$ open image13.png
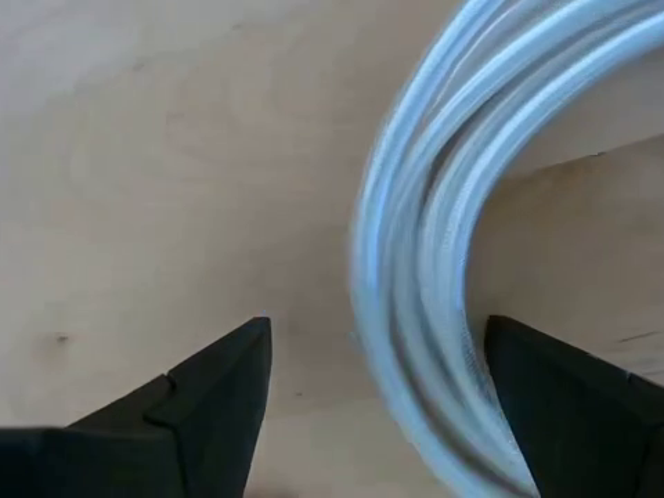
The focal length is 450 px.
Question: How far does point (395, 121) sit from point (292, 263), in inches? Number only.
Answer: 1.6

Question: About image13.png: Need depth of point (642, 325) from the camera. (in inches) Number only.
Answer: 3.9

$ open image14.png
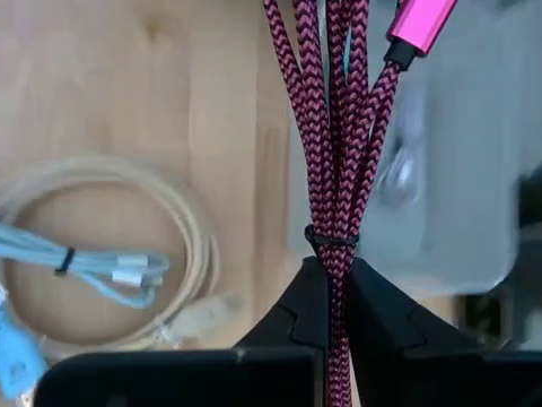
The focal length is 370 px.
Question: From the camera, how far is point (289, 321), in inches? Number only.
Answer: 2.7

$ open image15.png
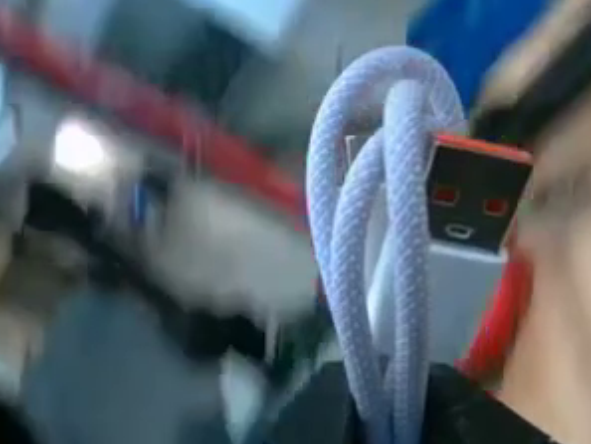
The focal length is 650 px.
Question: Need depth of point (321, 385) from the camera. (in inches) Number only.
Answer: 3.6

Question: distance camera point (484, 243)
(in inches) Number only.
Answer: 3.8

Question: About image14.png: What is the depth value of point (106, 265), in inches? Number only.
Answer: 8.5

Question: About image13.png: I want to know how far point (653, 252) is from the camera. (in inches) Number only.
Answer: 3.7

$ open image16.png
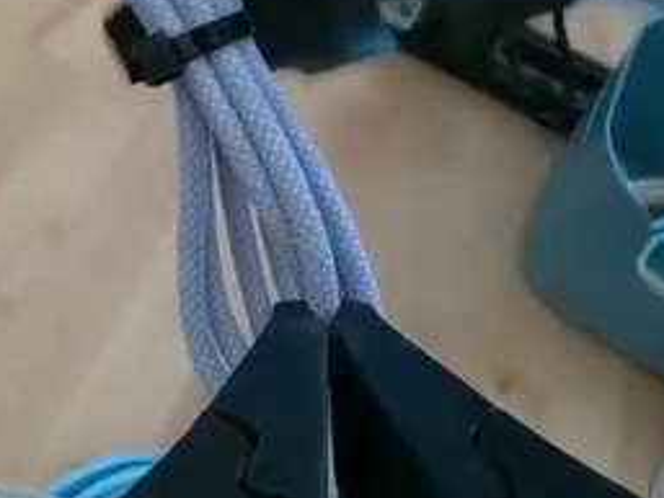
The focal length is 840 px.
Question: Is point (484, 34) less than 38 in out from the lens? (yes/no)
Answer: yes

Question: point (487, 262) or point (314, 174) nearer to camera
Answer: point (314, 174)

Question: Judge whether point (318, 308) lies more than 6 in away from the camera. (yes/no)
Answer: no

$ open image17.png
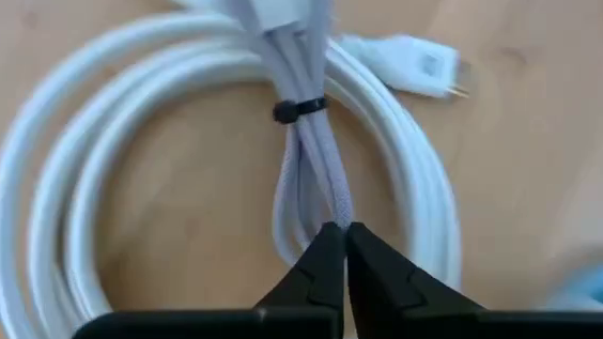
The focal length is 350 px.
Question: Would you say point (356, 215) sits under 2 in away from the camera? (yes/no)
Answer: no

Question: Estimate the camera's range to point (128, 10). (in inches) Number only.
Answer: 4.8

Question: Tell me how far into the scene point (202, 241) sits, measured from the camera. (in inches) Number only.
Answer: 4.7

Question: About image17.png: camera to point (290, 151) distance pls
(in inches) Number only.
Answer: 4.6

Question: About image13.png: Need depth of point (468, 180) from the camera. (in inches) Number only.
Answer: 3.5

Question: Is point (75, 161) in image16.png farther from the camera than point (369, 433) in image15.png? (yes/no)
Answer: yes

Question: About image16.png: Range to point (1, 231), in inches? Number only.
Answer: 16.8

